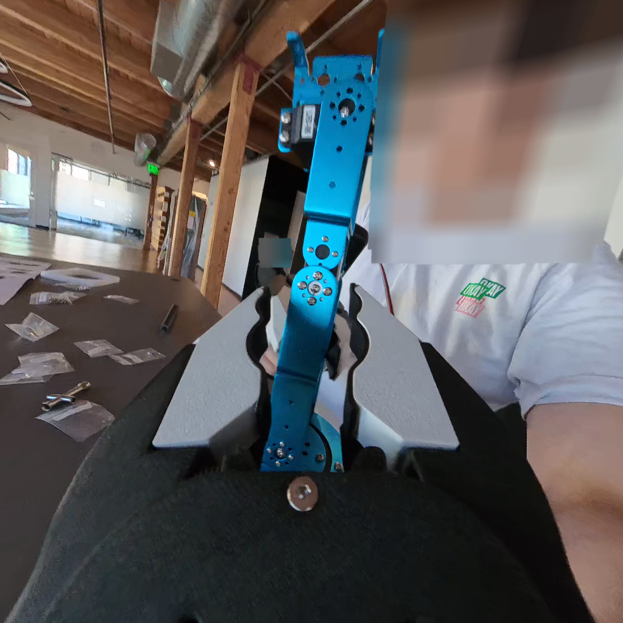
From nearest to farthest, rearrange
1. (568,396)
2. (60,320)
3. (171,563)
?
1. (171,563)
2. (568,396)
3. (60,320)

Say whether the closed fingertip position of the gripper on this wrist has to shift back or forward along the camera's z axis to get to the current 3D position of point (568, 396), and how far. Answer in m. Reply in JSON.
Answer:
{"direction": "forward", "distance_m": 0.080}

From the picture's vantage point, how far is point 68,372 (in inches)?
12.85

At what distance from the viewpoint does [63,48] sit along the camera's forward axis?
4060 mm

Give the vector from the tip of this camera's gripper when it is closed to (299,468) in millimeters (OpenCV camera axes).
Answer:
(-6, 107, 1)

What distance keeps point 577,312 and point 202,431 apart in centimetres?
34.4

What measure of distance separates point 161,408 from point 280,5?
111.33 inches

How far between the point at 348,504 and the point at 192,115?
5379mm

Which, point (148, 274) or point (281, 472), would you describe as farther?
point (148, 274)

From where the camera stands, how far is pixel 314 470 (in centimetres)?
15.5

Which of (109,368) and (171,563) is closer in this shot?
(171,563)

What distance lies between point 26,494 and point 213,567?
0.839ft

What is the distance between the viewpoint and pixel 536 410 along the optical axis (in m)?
0.257

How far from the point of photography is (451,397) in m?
0.073

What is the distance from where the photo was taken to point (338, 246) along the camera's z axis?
0.468 ft

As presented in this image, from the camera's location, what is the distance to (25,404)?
263mm

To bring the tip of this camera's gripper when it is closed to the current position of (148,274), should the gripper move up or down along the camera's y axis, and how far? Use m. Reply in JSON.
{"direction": "up", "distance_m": 0.121}

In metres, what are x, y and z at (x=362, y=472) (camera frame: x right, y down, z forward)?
(0.011, 0.035, 0.056)

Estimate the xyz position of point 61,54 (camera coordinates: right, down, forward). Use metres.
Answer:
(-3.894, -4.005, 4.076)

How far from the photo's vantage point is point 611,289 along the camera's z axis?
0.249m

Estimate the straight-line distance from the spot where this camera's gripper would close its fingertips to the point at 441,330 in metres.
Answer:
0.266

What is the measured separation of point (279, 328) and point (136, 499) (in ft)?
0.427

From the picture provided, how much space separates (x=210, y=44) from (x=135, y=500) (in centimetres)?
335.1

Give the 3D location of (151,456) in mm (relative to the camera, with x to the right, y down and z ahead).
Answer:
(-37, 33, 60)

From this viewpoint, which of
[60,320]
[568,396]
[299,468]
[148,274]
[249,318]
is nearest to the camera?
[249,318]

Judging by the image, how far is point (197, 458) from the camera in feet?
0.198

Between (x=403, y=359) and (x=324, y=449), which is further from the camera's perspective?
(x=324, y=449)
